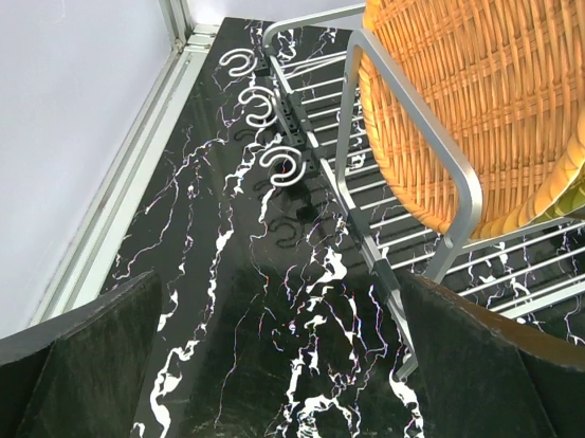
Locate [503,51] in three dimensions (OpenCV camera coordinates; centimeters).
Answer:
(9.6, -7.7, 19.0)

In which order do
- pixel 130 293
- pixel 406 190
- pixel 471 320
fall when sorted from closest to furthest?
pixel 471 320, pixel 130 293, pixel 406 190

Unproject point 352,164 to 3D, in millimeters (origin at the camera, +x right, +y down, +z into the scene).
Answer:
(73, -66, 507)

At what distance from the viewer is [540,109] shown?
0.575 feet

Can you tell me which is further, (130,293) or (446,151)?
(446,151)

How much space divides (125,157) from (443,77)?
1.470 feet

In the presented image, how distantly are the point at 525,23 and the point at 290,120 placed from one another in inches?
12.45

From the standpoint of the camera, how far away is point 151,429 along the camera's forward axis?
0.36 m

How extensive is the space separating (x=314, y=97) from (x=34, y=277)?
16.18 inches

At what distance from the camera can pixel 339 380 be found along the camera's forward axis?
37.8 cm

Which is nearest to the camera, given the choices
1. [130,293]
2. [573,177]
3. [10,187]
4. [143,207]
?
[130,293]

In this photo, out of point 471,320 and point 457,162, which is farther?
point 457,162

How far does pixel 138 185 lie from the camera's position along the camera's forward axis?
0.51 meters

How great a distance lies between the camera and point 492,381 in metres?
0.09

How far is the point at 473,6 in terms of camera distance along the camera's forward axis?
20.1 cm

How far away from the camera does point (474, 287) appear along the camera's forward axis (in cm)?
42.5

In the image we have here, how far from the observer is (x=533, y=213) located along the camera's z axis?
178mm

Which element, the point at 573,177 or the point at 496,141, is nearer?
the point at 573,177

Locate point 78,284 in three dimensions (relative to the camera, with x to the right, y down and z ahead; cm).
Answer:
(-23.6, 7.2, 45.0)

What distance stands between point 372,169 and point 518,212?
0.32 m

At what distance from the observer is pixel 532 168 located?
181 millimetres

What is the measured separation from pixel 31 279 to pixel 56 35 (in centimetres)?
26.4

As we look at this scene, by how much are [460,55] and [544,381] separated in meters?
0.19
